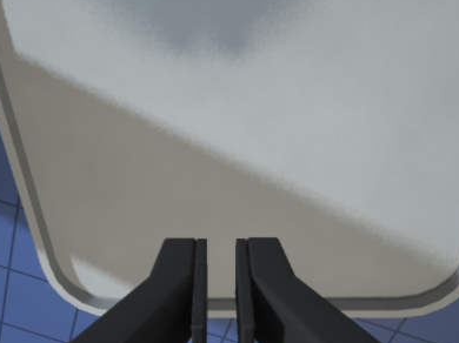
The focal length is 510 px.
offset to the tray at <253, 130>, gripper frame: right 0.6 inches / up 0.2 inches / forward 3.6 inches
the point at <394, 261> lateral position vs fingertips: right 3.1 inches
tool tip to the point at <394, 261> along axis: 3.4 inches
